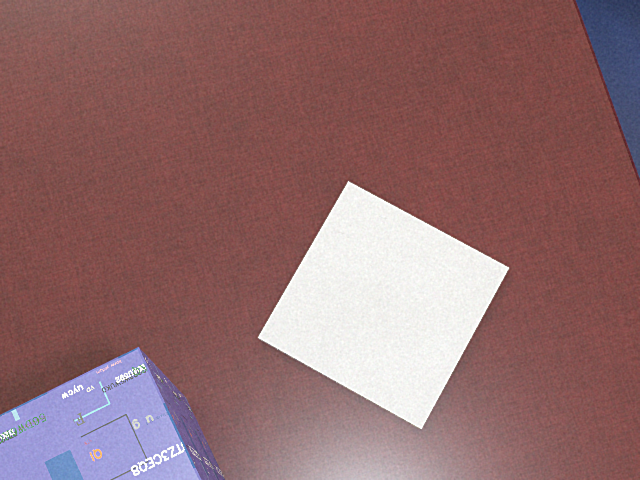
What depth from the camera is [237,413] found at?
68.3 cm

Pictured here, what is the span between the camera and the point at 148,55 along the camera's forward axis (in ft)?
2.385

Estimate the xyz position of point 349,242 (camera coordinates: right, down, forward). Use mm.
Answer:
(15, 1, 697)

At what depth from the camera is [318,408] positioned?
683 mm

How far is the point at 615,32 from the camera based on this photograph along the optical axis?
4.485 feet

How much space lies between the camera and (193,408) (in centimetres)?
68.4

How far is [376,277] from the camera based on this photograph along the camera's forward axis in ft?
2.273

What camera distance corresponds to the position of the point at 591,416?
2.230 ft

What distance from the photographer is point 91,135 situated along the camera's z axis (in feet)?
2.353

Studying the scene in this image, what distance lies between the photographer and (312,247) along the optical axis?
69.7 centimetres

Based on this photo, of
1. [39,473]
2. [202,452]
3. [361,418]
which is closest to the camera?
[39,473]

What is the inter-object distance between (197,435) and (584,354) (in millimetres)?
202

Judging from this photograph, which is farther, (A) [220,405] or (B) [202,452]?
(A) [220,405]

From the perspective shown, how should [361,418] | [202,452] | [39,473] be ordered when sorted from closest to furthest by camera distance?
[39,473] → [202,452] → [361,418]

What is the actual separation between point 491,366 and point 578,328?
0.159 feet

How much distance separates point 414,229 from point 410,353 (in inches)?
2.52

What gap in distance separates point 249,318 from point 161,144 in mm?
104

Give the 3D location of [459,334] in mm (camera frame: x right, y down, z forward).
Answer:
(70, 47, 686)

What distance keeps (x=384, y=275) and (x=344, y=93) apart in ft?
0.332

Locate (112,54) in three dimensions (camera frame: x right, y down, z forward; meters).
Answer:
(-0.111, -0.099, 0.728)

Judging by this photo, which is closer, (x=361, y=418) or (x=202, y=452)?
(x=202, y=452)

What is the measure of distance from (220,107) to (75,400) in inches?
9.60
